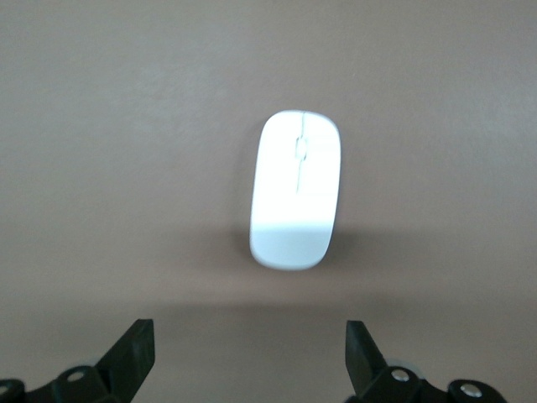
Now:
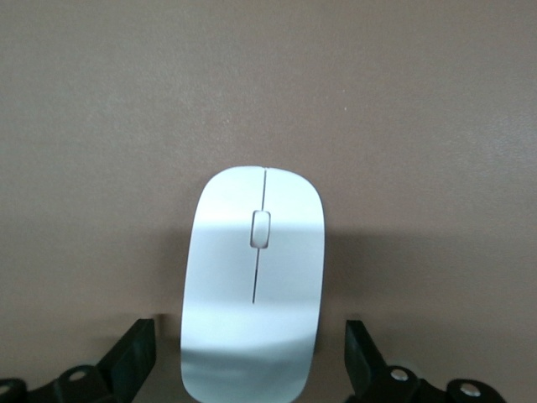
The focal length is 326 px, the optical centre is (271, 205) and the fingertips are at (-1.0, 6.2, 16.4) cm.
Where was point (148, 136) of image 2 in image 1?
[224, 93]
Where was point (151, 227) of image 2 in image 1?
[227, 153]
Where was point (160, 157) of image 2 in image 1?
[232, 107]
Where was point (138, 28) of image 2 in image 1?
[217, 22]
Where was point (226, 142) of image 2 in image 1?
[276, 96]
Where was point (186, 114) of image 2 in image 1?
[249, 78]
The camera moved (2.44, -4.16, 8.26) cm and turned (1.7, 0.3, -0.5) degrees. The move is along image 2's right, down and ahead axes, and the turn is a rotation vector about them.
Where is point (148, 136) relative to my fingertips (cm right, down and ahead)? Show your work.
In image 1: (224, 93)
Lens distortion: small
With the camera's turn undone = (224, 93) rotated by (-1.7, -0.3, 0.5) degrees = (224, 103)
Disparity in x = 224 - 148 = 76 px
Pixels from centre = 224 - 271 = -47 px
Depth = (focal length · move right - pixels from centre · move ahead) / disparity = (326 · 2.44 - (-47) · 8.26) / 76 = (795.44 - (-388.22)) / 76 = 1183.66 / 76 = 15.6 cm
Right of the camera = (x - centre x) · depth / focal length = (148 - 271) · 15.6 / 326 = -5.9 cm
Down from the camera = (y - centre y) · depth / focal length = (136 - 205) · 15.6 / 326 = -3.3 cm
Offset = (right, down, depth) - fingertips = (-5.9, -3.3, 15.6) - (-1.0, 6.2, 16.4) = (-4.9, -9.5, -0.8) cm
Between the fingers? no
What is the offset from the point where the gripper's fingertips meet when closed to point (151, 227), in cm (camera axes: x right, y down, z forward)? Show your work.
In image 1: (227, 153)
Lens distortion: small
With the camera's turn undone = (227, 153) rotated by (-1.7, -0.3, 0.5) degrees = (226, 162)
Disparity in x = 226 - 151 = 75 px
Pixels from centre = 226 - 271 = -45 px
Depth = (focal length · move right - pixels from centre · move ahead) / disparity = (326 · 2.44 - (-45) · 8.26) / 75 = (795.44 - (-371.7)) / 75 = 1167.14 / 75 = 15.6 cm
Right of the camera = (x - centre x) · depth / focal length = (151 - 271) · 15.6 / 326 = -5.7 cm
Down from the camera = (y - centre y) · depth / focal length = (227 - 205) · 15.6 / 326 = 1.1 cm
Offset = (right, down, depth) - fingertips = (-5.7, 1.1, 15.6) - (-1.0, 6.2, 16.4) = (-4.7, -5.1, -0.8) cm
Between the fingers? no
